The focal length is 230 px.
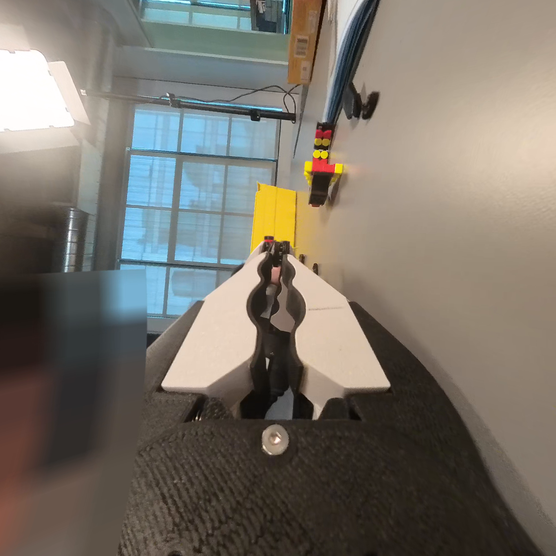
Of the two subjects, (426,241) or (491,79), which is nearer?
(491,79)

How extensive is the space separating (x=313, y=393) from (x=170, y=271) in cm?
343.8

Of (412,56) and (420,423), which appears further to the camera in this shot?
(412,56)

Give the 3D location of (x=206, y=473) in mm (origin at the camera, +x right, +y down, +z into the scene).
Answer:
(-14, 38, 45)

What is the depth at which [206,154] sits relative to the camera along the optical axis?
3.231 meters

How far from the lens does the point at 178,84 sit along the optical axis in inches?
124.09

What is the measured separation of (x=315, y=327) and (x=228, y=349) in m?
0.031

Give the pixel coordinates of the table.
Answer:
[451,270]

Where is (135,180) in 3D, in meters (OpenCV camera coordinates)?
(-1.953, -1.338, 3.194)

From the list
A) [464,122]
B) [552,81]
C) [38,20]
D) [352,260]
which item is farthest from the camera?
[38,20]

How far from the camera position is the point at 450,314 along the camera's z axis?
0.072m

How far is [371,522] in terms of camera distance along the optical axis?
40mm

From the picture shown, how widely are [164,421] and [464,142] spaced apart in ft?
0.374

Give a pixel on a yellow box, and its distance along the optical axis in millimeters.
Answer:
(273,217), 572 millimeters

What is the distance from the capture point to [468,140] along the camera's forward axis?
0.226 feet

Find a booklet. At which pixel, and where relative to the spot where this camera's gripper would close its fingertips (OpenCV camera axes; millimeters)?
(346, 60), offset (53, -154, 27)

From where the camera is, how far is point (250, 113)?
88.6cm

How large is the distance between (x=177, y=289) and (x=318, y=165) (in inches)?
129.73

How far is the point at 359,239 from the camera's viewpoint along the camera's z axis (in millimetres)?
152

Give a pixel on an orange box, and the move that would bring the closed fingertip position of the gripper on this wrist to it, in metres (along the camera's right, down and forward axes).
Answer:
(300, 42), offset (0.039, -0.392, 0.248)

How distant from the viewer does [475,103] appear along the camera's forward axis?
6.7cm
